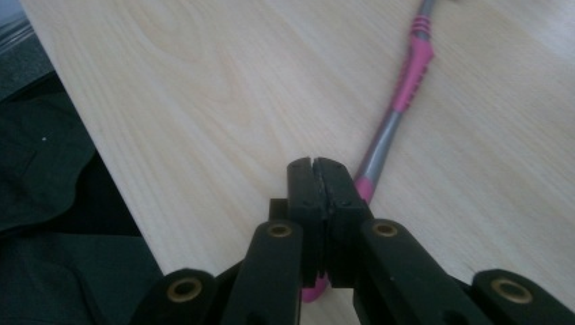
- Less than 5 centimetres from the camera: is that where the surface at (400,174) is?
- no
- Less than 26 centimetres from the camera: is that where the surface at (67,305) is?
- yes
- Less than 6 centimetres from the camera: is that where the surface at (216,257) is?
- no
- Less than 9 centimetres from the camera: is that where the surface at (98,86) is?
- no
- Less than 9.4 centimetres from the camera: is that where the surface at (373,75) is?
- no
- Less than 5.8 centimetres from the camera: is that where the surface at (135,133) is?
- no
